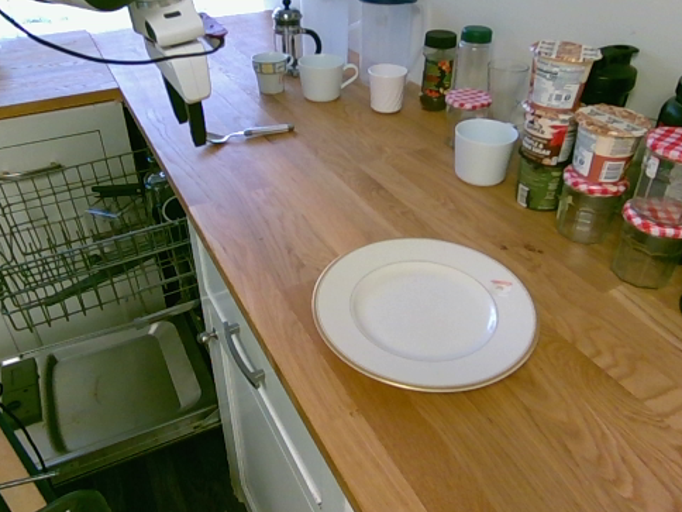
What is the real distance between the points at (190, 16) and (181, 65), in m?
0.067
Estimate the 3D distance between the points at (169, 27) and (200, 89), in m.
0.085
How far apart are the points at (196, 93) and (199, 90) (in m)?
0.005
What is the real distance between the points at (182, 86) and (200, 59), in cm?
4.2
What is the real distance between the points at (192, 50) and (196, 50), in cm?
0.5
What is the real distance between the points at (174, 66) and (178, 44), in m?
0.029
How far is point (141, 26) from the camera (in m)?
0.715
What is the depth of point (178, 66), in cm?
70.4
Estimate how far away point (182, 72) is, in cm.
70.9
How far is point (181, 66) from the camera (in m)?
0.705
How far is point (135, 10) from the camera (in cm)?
71.0
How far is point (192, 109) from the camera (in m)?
0.783
